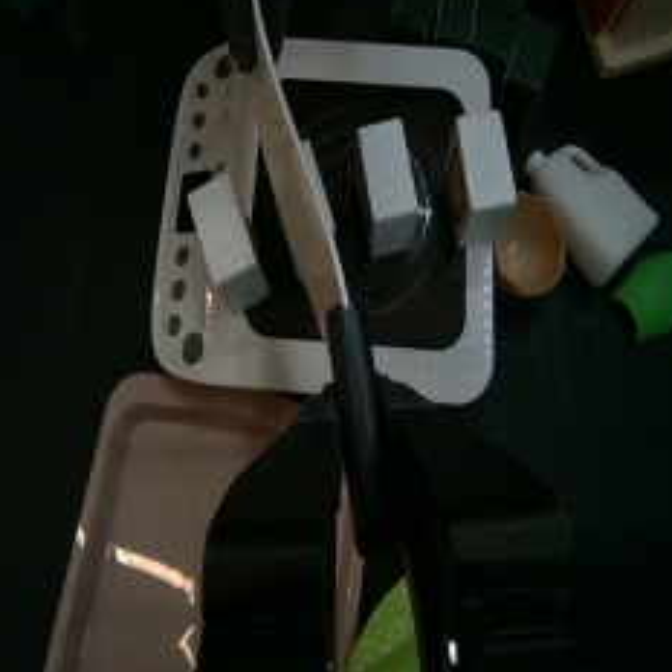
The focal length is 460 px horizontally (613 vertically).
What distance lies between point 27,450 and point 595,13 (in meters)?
0.397

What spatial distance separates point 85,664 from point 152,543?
5.4 centimetres

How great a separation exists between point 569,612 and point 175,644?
223mm

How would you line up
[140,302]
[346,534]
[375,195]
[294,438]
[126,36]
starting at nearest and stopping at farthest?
[294,438] → [375,195] → [346,534] → [140,302] → [126,36]

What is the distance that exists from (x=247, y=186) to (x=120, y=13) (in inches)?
6.31

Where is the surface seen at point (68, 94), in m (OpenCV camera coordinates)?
(-0.178, -0.121, 0.303)

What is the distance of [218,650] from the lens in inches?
2.72

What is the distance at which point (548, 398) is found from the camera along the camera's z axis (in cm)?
25.2

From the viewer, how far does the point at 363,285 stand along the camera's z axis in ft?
0.767

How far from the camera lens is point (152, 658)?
0.236 m

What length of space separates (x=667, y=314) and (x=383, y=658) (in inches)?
8.22

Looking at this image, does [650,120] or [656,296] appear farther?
[650,120]

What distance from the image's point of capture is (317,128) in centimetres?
25.4

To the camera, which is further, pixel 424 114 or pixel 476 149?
pixel 424 114

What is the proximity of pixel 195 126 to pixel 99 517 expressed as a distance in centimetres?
17.2

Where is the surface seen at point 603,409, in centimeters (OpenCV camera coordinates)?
(15.0, 3.1, 25.0)

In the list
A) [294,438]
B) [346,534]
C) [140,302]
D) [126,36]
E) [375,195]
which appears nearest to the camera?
[294,438]

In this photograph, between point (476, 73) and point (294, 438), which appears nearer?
point (294, 438)

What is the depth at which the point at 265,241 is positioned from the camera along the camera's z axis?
0.244 m

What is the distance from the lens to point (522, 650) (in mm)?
67

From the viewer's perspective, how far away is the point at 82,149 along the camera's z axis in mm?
295

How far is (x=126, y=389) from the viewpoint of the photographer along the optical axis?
0.253 m

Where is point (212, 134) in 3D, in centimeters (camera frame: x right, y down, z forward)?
(-7.0, -8.6, 26.1)
